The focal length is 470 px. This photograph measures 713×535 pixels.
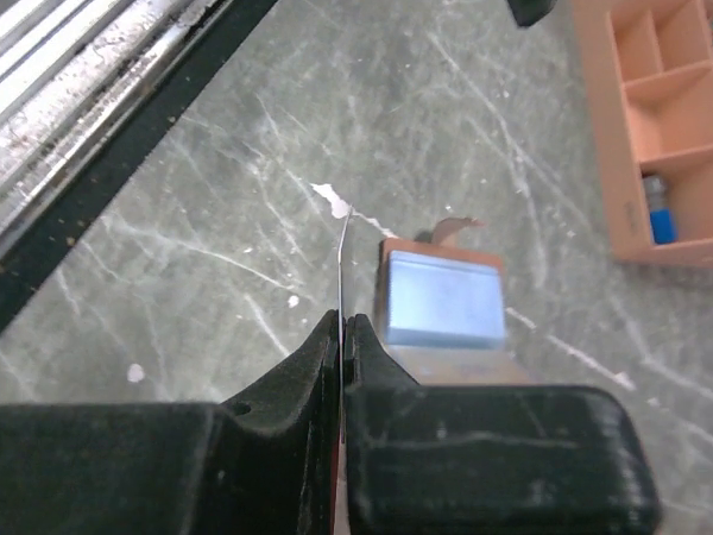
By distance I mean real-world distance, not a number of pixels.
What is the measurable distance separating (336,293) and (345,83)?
175 millimetres

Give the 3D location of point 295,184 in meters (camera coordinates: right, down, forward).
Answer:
(-0.045, -0.061, 0.344)

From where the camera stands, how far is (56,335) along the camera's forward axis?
27.2 cm

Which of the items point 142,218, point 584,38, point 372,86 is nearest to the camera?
point 142,218

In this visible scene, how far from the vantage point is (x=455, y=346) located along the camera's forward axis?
0.340 m

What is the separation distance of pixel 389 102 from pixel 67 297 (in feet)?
0.909

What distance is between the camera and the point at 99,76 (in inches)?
12.41

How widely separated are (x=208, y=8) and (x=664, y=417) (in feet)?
1.680

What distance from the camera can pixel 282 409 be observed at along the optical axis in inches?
3.08

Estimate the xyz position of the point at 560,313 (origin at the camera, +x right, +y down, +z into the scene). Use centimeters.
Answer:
(17.5, 3.9, 39.6)

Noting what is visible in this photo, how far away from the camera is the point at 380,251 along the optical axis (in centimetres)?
35.4

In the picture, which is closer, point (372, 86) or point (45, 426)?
point (45, 426)

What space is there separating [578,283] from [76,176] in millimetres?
400

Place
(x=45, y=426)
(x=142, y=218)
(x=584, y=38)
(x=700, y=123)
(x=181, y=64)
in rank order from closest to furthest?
(x=45, y=426)
(x=142, y=218)
(x=181, y=64)
(x=700, y=123)
(x=584, y=38)

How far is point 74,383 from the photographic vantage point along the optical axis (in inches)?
10.60

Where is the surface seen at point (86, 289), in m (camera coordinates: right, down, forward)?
(-0.163, 0.013, 0.283)

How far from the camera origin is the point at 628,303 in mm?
424

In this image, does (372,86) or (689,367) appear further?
(689,367)

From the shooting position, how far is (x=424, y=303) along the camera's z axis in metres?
0.339

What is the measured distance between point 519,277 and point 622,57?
0.887ft

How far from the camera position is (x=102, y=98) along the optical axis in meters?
0.313

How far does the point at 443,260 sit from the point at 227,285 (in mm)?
161

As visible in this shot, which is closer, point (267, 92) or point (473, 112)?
point (267, 92)
